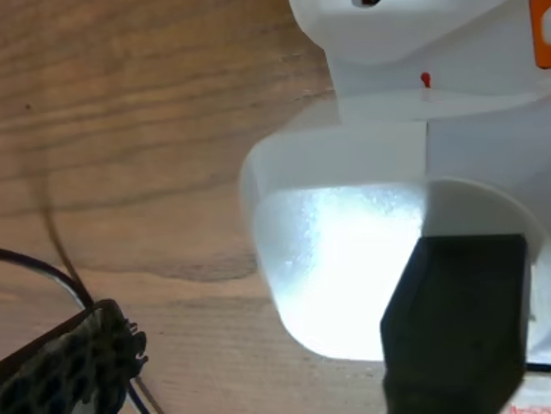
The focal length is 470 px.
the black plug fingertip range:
0.044 m
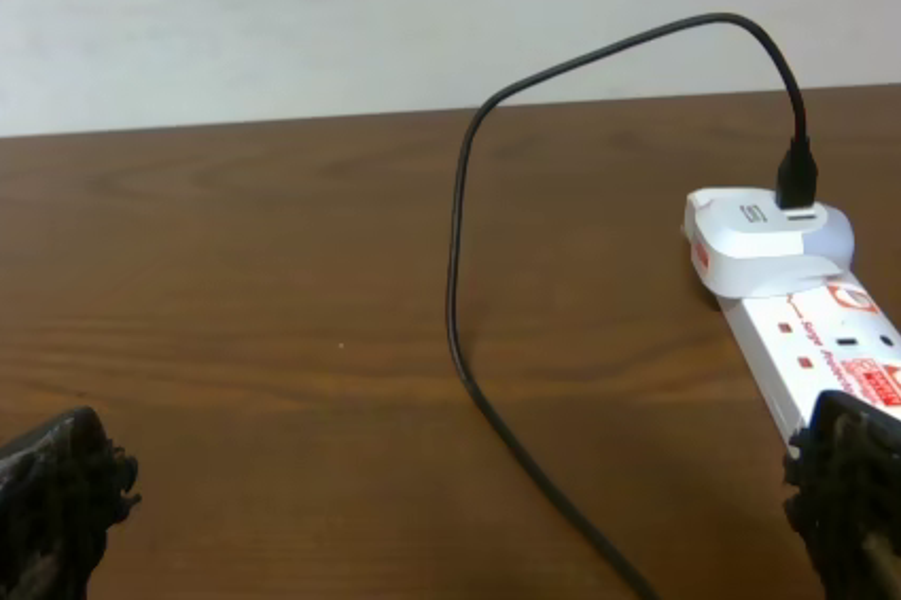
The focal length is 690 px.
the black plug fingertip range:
0.290 m
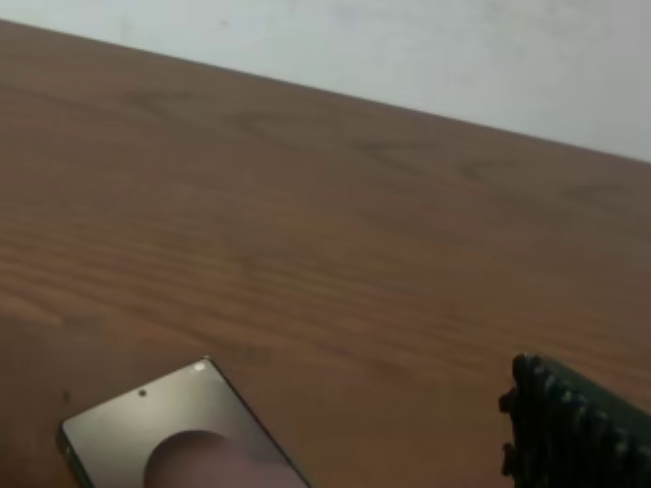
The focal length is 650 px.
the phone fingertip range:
0.184 m
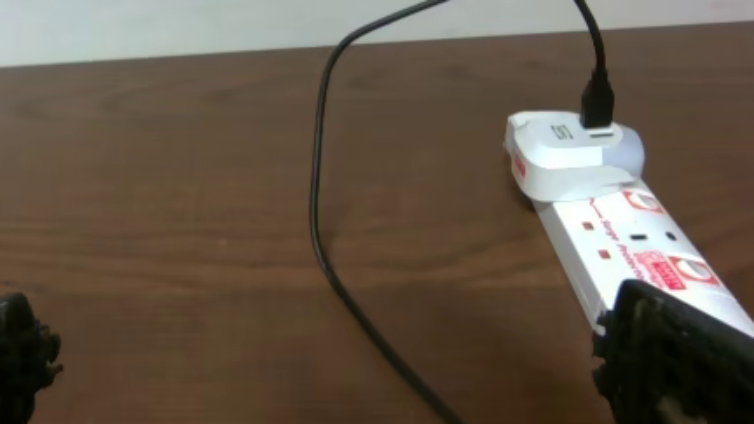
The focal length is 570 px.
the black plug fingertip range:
0.289 m
